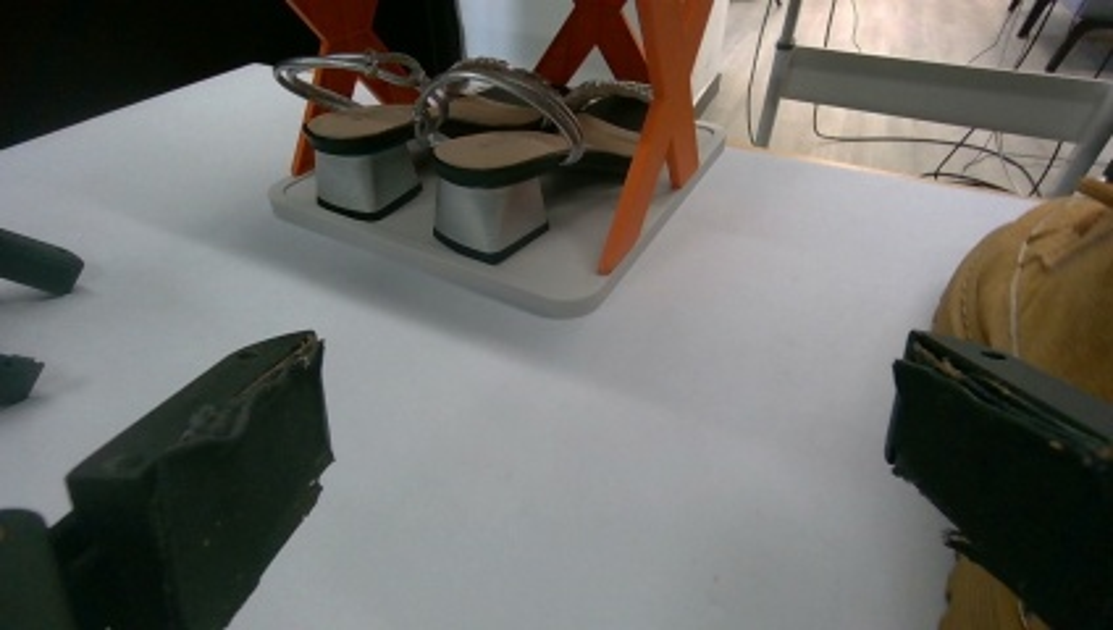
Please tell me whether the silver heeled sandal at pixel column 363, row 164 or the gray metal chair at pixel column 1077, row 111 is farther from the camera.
the gray metal chair
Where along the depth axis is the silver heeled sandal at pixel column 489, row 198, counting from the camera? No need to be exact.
290 millimetres
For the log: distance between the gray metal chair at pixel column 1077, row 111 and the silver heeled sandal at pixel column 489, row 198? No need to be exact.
1693 millimetres
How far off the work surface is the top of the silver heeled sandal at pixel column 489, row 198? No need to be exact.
96 millimetres
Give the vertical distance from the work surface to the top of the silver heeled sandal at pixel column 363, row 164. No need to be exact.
91 millimetres
